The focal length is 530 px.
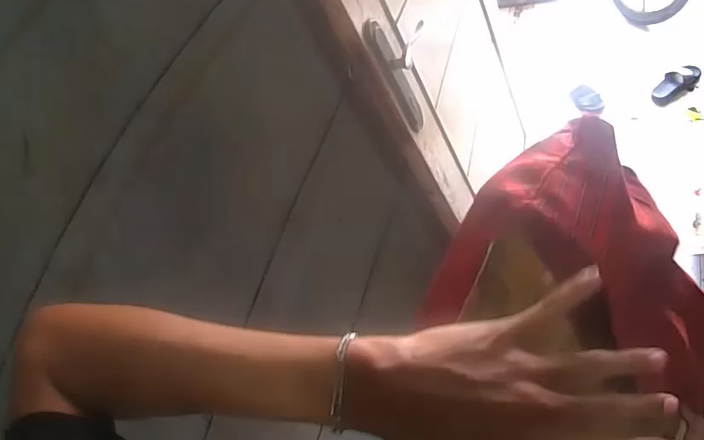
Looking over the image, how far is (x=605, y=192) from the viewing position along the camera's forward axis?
0.289 meters

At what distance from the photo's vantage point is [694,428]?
479mm

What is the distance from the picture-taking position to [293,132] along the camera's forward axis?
96.6cm

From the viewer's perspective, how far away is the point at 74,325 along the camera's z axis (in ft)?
0.957

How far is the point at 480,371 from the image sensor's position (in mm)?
259

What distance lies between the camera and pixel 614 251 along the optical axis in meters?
0.281

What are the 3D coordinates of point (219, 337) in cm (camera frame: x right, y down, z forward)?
(-7.6, 6.6, 28.2)

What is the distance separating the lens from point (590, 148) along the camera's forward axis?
1.000ft

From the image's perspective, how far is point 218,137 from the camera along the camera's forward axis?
2.746 ft

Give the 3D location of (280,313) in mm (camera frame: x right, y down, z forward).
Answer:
(-139, 176, 983)

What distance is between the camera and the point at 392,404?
0.859ft
